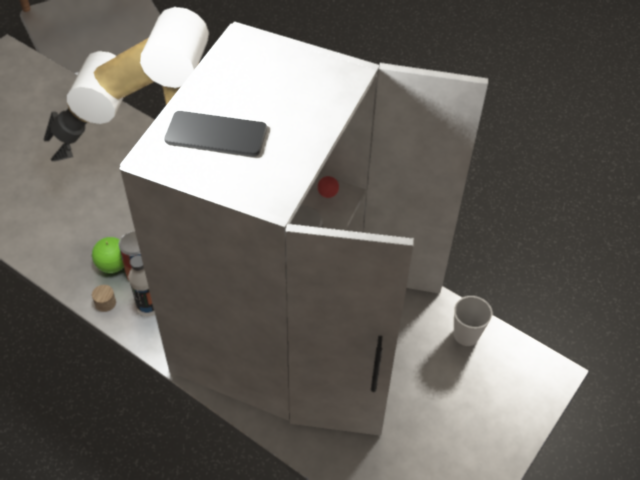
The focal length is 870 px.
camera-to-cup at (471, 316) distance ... 1.9 m
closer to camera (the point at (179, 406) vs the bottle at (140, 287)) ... the bottle at (140, 287)
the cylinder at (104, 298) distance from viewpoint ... 1.9 m
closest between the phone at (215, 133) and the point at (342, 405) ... the phone at (215, 133)
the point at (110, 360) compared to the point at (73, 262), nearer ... the point at (73, 262)
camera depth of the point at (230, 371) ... 1.7 m
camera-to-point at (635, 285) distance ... 2.9 m
